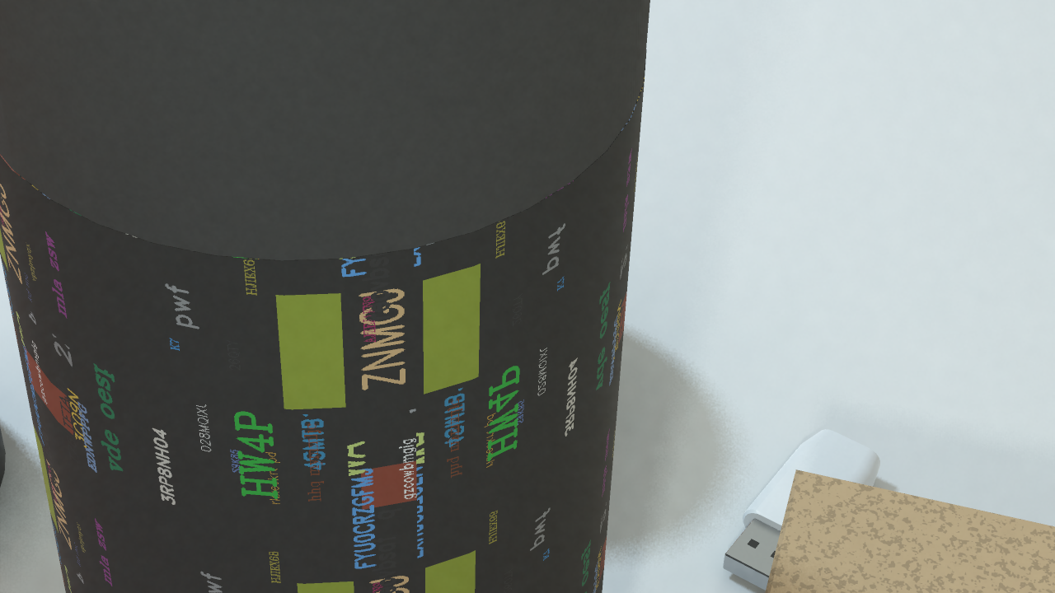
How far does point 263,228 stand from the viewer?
226 mm

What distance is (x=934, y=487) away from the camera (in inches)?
16.45

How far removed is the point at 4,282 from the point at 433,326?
242mm

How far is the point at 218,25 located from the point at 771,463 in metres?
0.24

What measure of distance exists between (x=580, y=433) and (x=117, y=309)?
7.0cm

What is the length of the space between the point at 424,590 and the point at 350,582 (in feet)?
0.04

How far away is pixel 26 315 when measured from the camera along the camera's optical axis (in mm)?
261

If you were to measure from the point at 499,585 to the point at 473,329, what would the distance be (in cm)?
5.2

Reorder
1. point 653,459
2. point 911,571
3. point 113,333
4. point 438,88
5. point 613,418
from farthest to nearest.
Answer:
point 653,459 → point 911,571 → point 613,418 → point 113,333 → point 438,88

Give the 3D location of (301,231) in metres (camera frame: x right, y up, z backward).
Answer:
(-0.026, 0.007, -0.227)

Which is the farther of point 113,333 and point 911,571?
point 911,571

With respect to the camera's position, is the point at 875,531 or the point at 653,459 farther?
the point at 653,459

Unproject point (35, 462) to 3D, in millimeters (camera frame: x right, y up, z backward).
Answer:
(-103, -35, -416)

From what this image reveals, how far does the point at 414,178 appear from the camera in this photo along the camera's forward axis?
225 millimetres

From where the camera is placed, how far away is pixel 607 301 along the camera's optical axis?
0.879 feet

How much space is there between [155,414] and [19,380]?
0.19 m

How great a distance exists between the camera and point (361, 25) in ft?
0.69

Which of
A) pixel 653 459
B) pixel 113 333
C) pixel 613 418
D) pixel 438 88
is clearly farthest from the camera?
pixel 653 459

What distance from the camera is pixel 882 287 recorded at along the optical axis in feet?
1.53

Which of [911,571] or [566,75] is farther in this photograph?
[911,571]

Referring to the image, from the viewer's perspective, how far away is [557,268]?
249 mm

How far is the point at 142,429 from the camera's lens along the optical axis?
25.5 centimetres

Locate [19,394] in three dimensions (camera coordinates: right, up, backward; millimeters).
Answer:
(-110, -21, -431)
